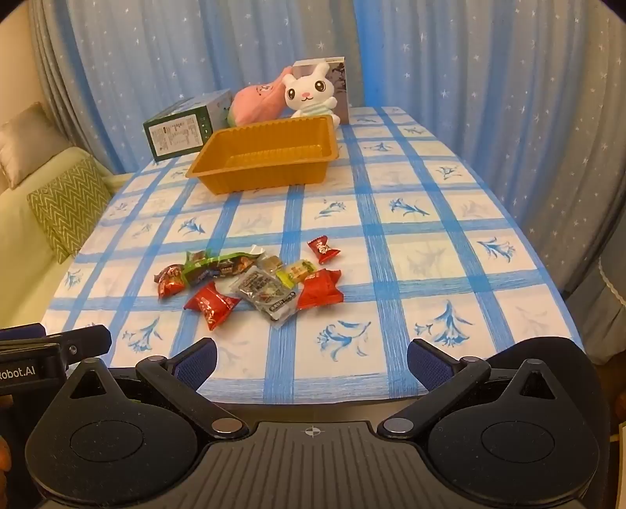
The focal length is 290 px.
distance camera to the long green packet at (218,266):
0.358m
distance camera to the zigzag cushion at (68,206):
0.953m
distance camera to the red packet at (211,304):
0.311m
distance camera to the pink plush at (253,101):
0.690m
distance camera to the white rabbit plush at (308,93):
0.606m
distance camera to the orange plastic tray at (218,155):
0.590m
